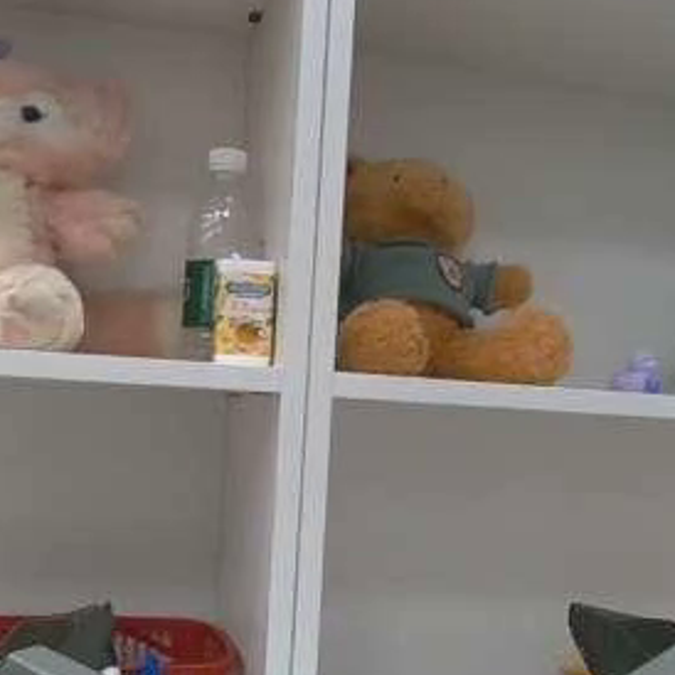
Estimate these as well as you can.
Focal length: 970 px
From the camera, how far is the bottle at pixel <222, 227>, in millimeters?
776 mm.
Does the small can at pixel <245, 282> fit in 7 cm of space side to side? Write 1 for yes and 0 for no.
1
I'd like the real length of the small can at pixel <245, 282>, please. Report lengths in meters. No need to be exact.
0.08 m.
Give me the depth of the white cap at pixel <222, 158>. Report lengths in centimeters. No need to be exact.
78 cm.
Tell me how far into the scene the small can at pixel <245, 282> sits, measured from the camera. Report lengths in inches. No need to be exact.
28 in.
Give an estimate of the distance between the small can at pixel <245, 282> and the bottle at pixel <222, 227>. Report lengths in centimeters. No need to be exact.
8 cm.
